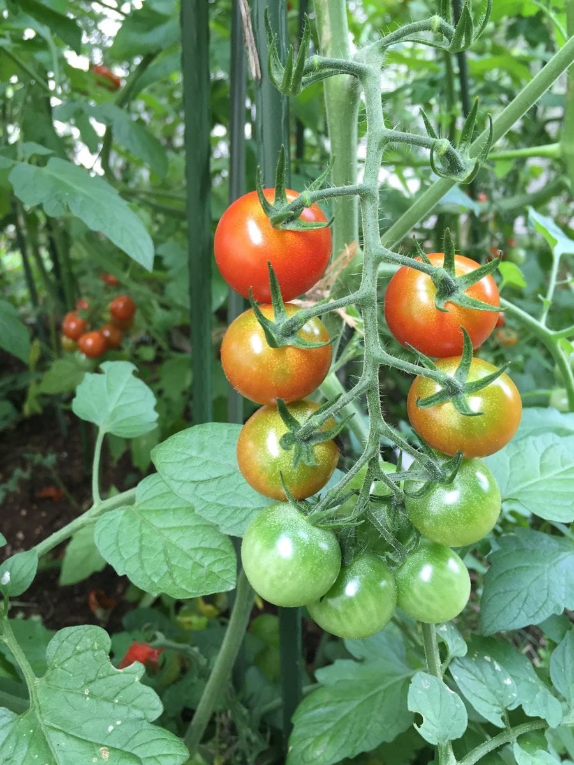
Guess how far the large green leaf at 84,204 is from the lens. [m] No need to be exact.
0.33 m

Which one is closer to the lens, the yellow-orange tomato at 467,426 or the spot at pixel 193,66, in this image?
the yellow-orange tomato at 467,426

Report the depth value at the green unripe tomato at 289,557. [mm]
195 mm

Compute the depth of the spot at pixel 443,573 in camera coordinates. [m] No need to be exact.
0.21 m

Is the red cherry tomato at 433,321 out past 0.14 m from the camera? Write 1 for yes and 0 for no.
1

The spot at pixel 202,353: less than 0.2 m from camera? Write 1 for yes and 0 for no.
0

